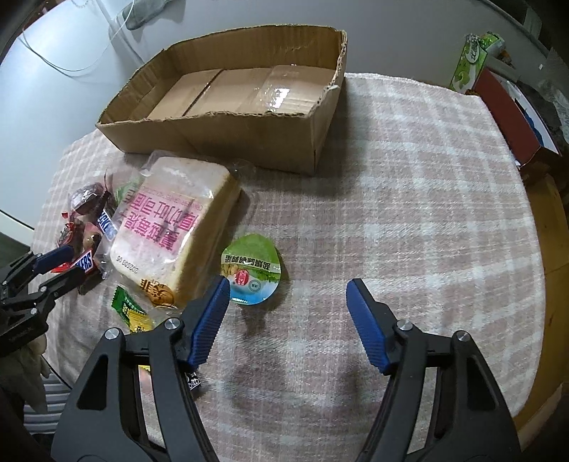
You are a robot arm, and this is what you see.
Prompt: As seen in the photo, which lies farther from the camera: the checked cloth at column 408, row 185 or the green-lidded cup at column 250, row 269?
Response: checked cloth

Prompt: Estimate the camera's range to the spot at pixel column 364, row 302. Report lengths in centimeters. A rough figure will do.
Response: 9

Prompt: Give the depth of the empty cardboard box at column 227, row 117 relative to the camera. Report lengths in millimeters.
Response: 116

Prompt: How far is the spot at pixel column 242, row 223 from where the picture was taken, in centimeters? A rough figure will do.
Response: 16

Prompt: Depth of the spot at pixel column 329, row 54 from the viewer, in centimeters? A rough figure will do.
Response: 19

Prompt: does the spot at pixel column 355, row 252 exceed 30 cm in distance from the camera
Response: No

